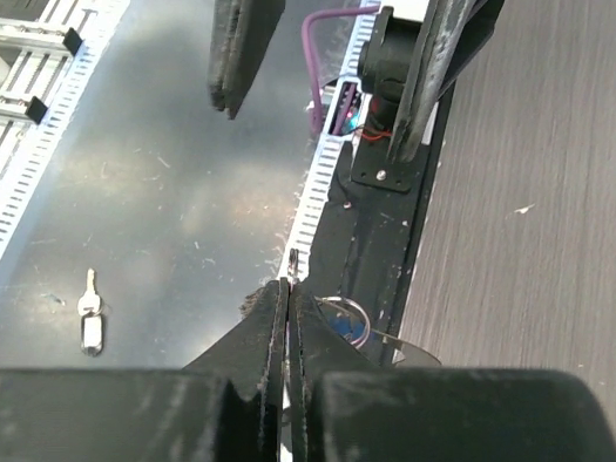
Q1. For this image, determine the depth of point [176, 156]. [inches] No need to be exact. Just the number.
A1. 22

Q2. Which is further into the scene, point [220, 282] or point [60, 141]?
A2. point [60, 141]

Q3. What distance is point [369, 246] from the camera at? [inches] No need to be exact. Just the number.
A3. 20

